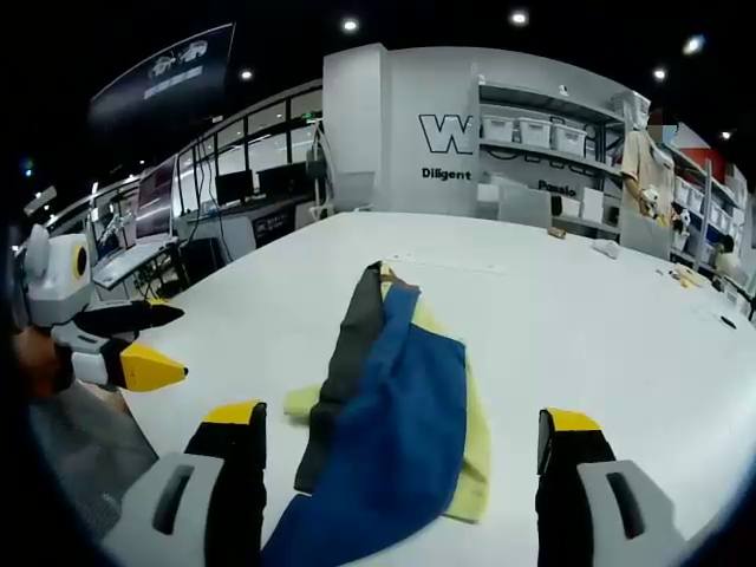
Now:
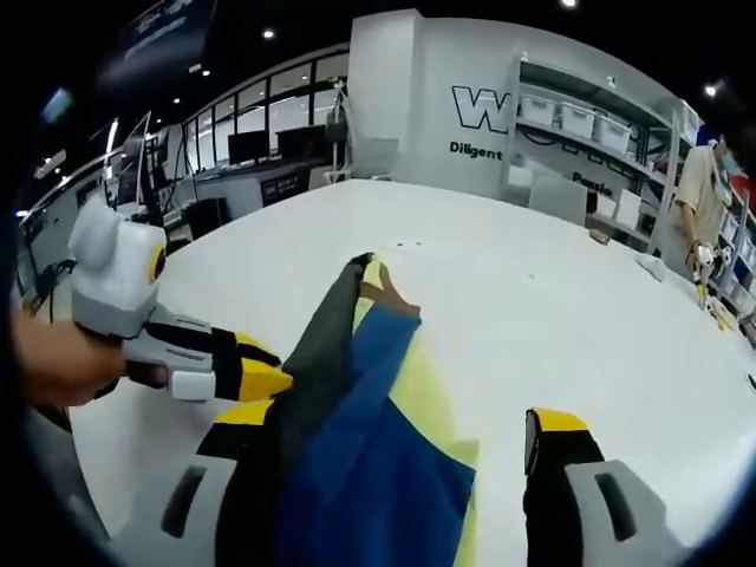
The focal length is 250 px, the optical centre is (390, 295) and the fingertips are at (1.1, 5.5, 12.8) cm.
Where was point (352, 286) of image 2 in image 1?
[374, 279]
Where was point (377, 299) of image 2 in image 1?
[393, 281]
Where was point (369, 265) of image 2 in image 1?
[381, 267]
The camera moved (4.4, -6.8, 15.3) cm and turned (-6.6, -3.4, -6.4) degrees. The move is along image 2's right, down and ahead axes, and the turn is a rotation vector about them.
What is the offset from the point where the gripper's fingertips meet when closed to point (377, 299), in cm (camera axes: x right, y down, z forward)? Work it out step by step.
Same point in image 1: (393, 281)
Lens distortion: small
Without the rotation = (393, 281) rotated by (6.6, 3.4, 6.4) degrees = (411, 253)
Shift in y = 253 − 299 = -46 px
Pixels from centre = 253 − 295 = -42 px
Depth = (focal length × move down − pixels from centre × move ahead) ÷ shift = (250 × (-6.8) − (-42) × 15.3) ÷ (-46) = (-1700 − (-642.6)) ÷ (-46) = -1057.4 ÷ (-46) = 23.0 cm
Right of the camera = (x − centre x) × depth ÷ focal length = (377 − 390) × 23.0 ÷ 250 = -1.2 cm
Down from the camera = (y − centre y) × depth ÷ focal length = (299 − 295) × 23.0 ÷ 250 = 0.4 cm
From the fingertips = (right, down, depth) − fingertips = (-1.2, 0.4, 23.0) − (1.1, 5.5, 12.8) = (-2.3, -5.1, 10.2) cm
Between the fingers? no
